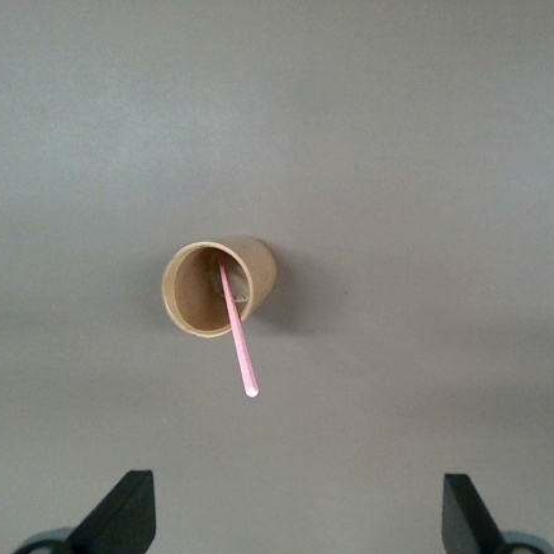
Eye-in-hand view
From the wrist camera's view, on which side of the gripper, right or left, could another object sit while sharing the tan-brown cup's side?
left
Dragging the tan-brown cup to the left in the image: toward the centre or away from the centre?
away from the centre
